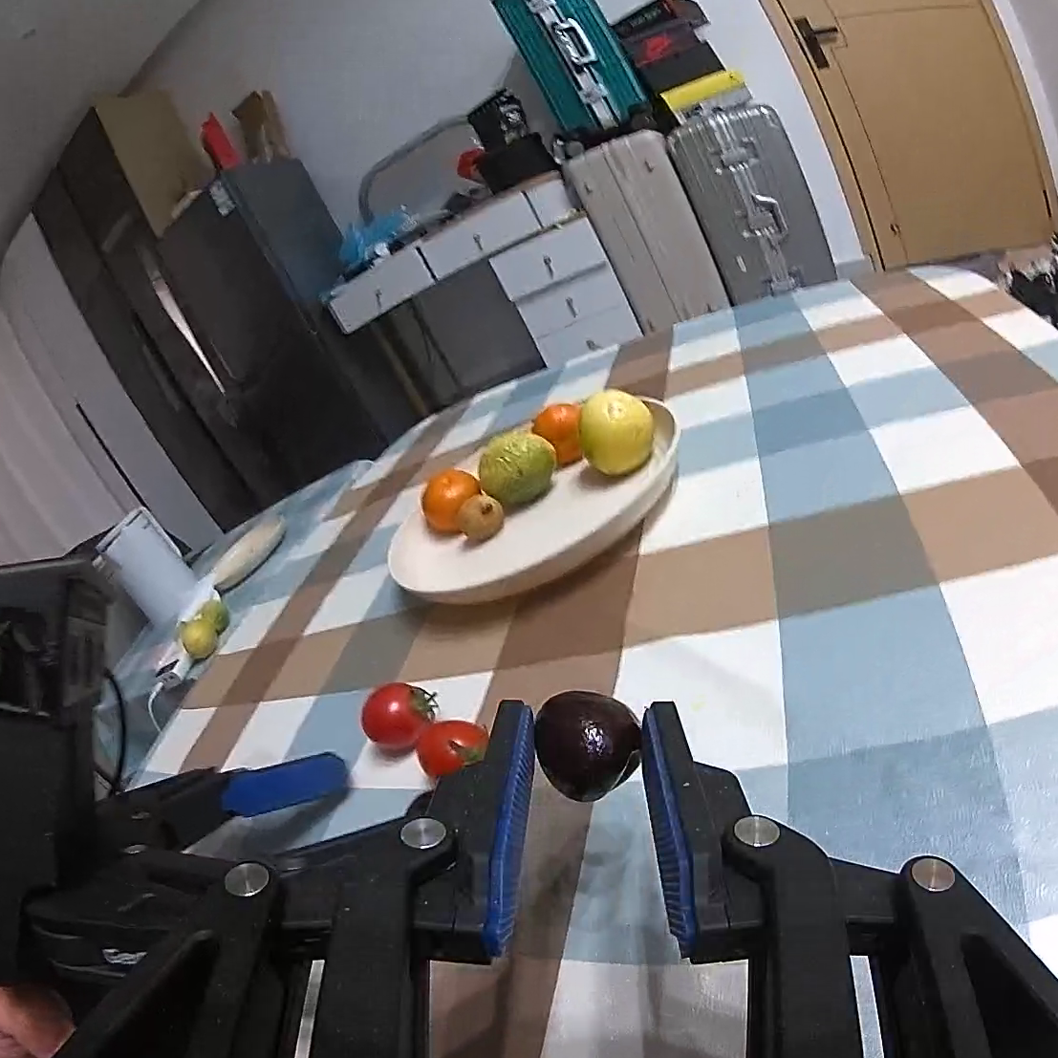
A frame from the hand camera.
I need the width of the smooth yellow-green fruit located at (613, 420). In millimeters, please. 43
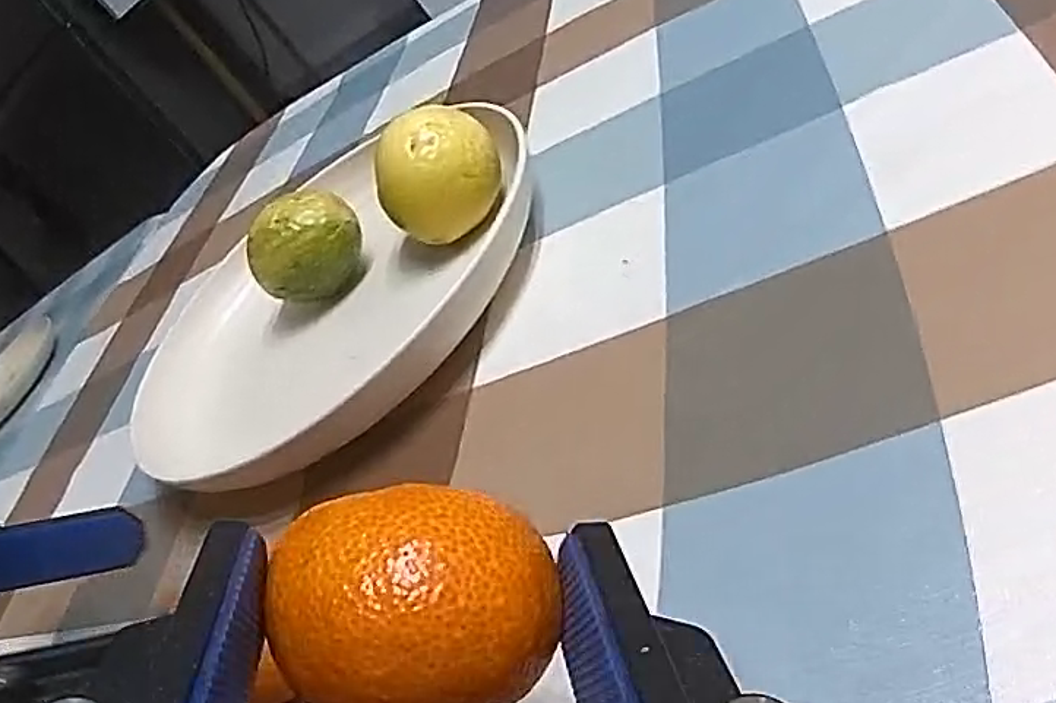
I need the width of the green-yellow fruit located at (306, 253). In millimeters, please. 47
